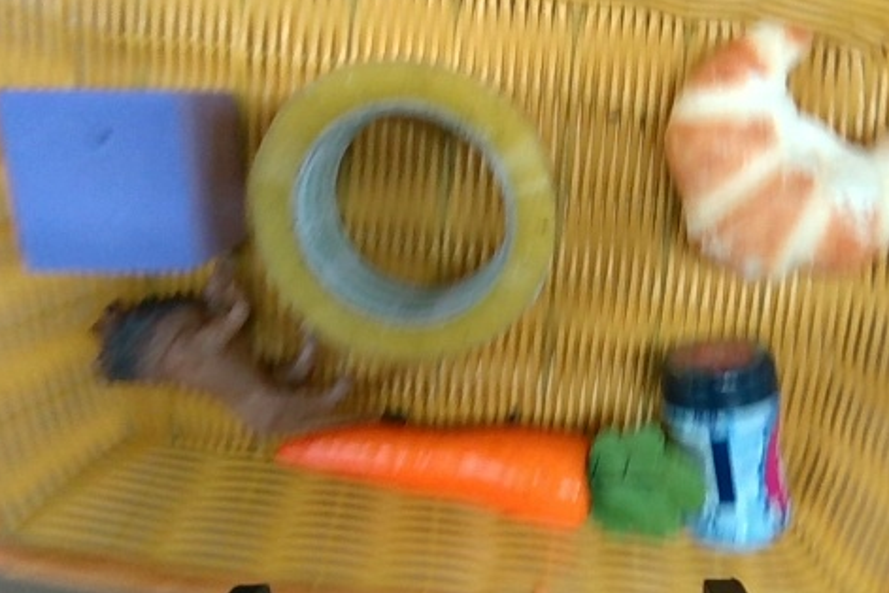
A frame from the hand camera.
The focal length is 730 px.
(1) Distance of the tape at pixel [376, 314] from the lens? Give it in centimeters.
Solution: 28cm
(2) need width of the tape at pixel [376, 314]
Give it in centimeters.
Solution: 11cm
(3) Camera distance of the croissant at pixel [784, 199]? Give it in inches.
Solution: 10in
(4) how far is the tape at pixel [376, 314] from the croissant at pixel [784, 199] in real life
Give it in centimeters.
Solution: 16cm
